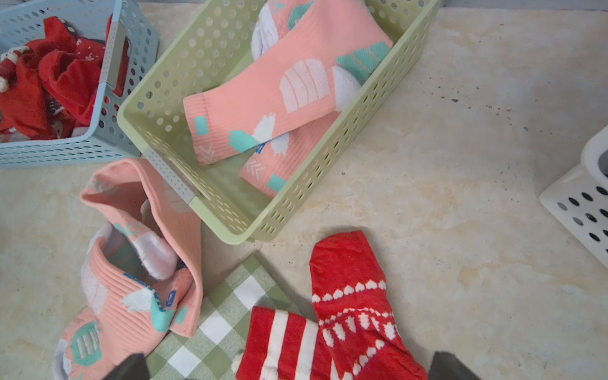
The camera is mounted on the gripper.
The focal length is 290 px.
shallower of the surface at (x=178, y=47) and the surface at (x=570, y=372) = surface at (x=570, y=372)
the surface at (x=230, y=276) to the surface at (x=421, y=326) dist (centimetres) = 19.0
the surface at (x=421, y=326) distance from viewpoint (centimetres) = 26.6
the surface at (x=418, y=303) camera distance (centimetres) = 27.1
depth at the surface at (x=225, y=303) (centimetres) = 28.8
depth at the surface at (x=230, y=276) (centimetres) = 29.9
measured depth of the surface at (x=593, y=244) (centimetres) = 24.6
